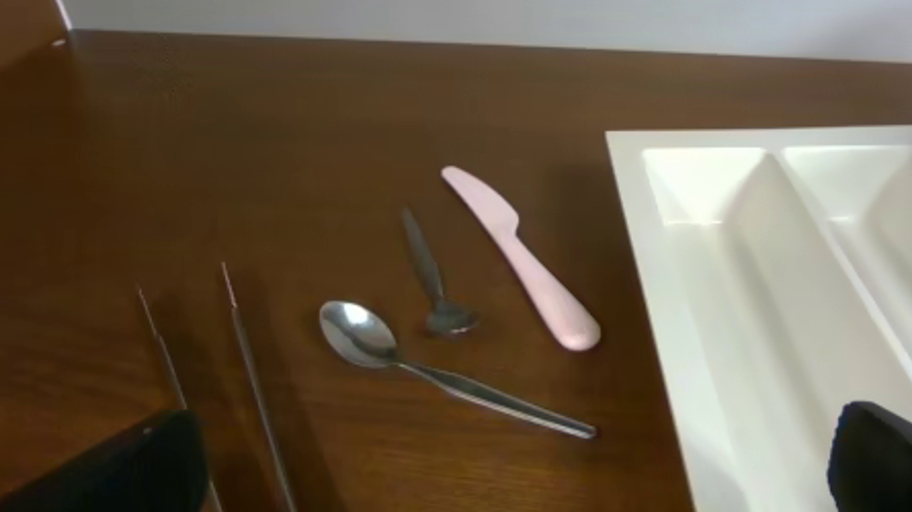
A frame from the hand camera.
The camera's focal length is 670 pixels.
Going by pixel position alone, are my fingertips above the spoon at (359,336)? No.
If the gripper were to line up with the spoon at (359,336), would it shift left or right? Left, judging by the image.
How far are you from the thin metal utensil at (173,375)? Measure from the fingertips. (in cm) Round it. 27 cm, roughly.
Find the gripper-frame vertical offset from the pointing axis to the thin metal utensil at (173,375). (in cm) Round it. It's 14 cm down in the gripper's frame.
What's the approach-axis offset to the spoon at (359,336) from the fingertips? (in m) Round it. The spoon at (359,336): 0.19 m.
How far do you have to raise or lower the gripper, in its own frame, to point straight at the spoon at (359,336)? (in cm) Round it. Go 13 cm down.
